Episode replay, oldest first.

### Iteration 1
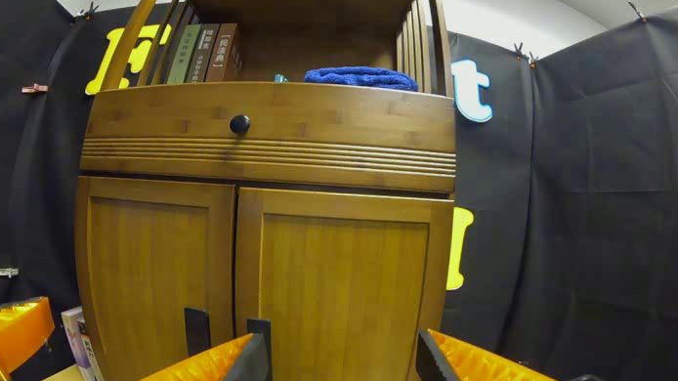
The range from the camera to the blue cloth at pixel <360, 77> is 48.4 cm.
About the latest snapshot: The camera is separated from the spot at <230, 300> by 36.0 cm.

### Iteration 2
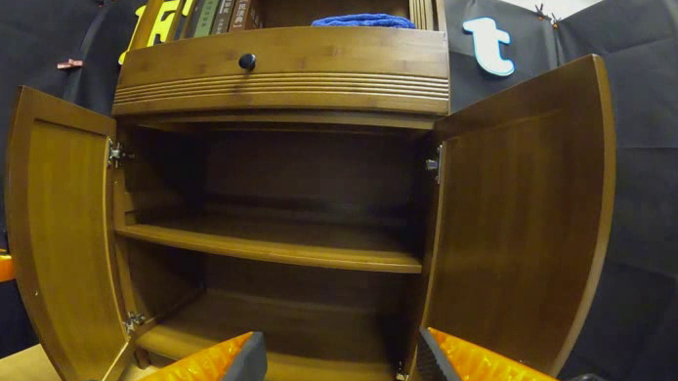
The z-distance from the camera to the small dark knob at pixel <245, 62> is 38.7 cm.
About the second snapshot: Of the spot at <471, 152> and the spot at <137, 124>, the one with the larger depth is the spot at <137, 124>.
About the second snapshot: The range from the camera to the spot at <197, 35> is 62.9 cm.
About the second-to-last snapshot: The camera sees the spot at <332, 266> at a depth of 37.4 cm.
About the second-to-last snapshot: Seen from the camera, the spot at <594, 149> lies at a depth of 79.8 cm.
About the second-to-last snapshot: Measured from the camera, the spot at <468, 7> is 115.1 cm away.
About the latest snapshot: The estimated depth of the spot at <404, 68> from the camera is 39.4 cm.
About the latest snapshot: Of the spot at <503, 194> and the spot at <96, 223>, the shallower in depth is the spot at <503, 194>.
